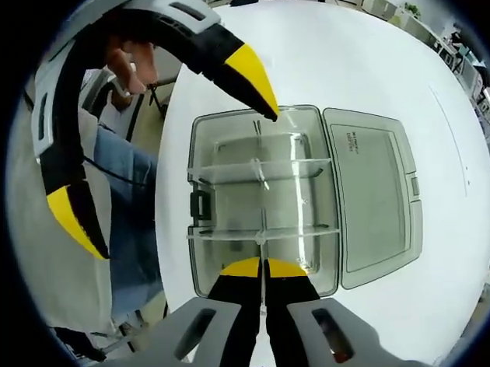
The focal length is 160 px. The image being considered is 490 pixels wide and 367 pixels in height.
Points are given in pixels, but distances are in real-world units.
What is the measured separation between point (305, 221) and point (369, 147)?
0.350 feet

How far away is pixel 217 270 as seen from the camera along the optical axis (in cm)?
15.5

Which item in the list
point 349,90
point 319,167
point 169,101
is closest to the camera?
point 319,167

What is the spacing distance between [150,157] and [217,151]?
286 mm

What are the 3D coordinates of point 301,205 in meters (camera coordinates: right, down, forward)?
(0.057, 0.022, 0.156)

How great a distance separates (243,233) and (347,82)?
25.0 centimetres

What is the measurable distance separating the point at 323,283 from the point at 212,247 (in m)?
0.113

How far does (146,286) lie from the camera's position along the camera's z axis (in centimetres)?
23.9

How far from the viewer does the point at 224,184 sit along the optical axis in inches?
6.85

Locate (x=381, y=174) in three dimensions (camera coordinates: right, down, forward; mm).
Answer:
(150, -10, 135)

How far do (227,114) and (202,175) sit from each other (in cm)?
5.9

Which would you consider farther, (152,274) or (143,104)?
(143,104)

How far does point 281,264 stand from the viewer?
0.094 metres

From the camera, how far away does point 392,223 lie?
0.404ft

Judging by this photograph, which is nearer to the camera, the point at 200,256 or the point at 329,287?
the point at 329,287

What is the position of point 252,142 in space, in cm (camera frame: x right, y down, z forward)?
(0.8, -4.5, 17.8)

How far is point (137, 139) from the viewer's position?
1170mm

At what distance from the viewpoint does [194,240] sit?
0.406 feet

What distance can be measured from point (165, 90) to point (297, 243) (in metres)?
1.631

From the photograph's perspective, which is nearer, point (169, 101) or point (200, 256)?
point (200, 256)

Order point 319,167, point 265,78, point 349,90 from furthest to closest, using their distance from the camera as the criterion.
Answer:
1. point 349,90
2. point 319,167
3. point 265,78

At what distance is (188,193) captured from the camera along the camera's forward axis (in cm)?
18.1

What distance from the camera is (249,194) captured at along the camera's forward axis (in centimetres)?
16.7
